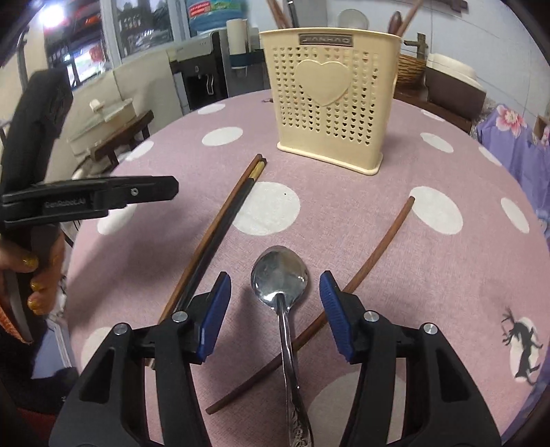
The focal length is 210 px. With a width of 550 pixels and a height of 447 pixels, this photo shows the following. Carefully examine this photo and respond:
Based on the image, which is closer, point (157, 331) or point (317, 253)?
point (157, 331)

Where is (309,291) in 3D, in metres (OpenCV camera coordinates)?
(0.024, 0.048, 0.139)

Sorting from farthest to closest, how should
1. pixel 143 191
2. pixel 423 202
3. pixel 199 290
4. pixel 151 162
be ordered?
1. pixel 151 162
2. pixel 423 202
3. pixel 199 290
4. pixel 143 191

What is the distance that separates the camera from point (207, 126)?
0.366 meters

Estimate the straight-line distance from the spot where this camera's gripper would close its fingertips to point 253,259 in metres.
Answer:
0.038

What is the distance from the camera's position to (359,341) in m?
0.067

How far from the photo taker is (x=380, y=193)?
19.9cm

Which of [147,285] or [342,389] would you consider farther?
[147,285]

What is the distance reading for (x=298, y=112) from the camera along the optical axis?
0.216 meters

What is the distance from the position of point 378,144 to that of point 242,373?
0.236 metres

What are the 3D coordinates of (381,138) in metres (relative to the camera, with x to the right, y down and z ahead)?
(0.111, -0.087, 0.189)

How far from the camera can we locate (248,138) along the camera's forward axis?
11.92 inches

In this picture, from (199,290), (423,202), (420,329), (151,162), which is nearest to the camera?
(420,329)

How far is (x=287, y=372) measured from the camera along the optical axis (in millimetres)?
99

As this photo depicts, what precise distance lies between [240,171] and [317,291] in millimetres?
166

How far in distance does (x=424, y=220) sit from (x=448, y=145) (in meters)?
0.245

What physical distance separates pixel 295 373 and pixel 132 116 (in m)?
0.812

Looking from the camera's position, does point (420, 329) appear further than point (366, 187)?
No

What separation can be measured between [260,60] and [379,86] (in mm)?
845

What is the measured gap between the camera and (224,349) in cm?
11.6

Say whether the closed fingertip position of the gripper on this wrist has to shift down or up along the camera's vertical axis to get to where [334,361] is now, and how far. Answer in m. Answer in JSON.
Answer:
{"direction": "down", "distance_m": 0.049}

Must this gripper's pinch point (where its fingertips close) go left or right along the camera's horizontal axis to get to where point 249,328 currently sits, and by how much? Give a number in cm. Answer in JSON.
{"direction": "left", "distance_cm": 1.8}

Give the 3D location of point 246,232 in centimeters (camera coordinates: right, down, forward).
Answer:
(-2.4, 0.9, 18.0)

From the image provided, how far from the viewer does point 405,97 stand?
523 mm

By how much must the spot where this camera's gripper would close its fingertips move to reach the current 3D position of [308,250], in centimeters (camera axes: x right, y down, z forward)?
(2.5, -1.4, 3.3)

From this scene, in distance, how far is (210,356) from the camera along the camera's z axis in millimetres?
112

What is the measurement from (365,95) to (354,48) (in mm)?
49
